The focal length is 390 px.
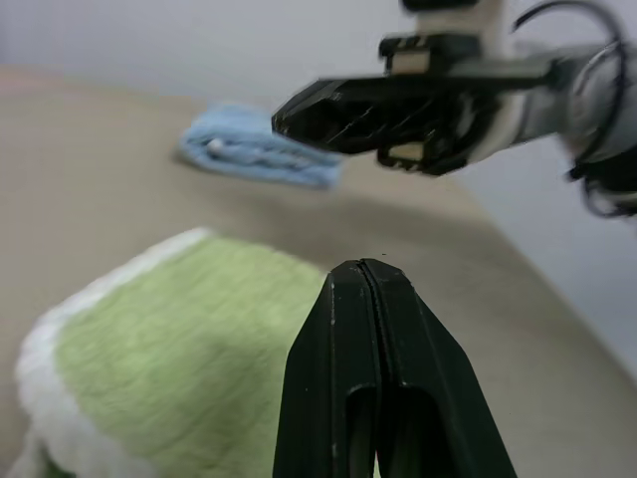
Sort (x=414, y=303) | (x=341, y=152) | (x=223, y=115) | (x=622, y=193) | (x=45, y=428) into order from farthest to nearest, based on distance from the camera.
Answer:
(x=223, y=115), (x=622, y=193), (x=341, y=152), (x=45, y=428), (x=414, y=303)

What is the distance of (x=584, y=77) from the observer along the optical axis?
0.701 ft

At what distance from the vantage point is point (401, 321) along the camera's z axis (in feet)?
0.224

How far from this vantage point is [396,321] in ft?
0.224

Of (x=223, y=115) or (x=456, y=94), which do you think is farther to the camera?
(x=223, y=115)

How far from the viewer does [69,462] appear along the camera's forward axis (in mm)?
106

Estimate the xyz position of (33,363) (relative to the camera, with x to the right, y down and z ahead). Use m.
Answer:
(-0.088, 0.038, 0.120)

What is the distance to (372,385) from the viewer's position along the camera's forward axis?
58 millimetres

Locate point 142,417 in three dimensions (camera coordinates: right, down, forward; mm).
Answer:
(-52, 52, 115)

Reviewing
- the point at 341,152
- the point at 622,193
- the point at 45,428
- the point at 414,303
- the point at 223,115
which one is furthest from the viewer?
the point at 223,115

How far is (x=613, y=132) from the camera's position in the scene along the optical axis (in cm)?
23.1

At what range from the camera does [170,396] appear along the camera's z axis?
122 mm

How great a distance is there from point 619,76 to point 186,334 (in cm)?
25.6

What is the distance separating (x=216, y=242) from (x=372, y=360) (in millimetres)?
132

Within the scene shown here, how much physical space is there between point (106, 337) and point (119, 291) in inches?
0.76

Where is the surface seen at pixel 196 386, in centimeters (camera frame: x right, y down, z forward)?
(-3.9, 4.7, 12.6)

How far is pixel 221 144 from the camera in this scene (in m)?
0.385

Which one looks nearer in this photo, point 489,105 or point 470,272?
point 489,105

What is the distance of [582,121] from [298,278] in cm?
19.1

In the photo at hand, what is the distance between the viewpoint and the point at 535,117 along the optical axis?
0.726 feet

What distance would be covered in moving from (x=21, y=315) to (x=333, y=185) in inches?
11.91

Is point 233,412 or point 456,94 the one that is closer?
point 233,412

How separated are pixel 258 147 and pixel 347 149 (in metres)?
0.249
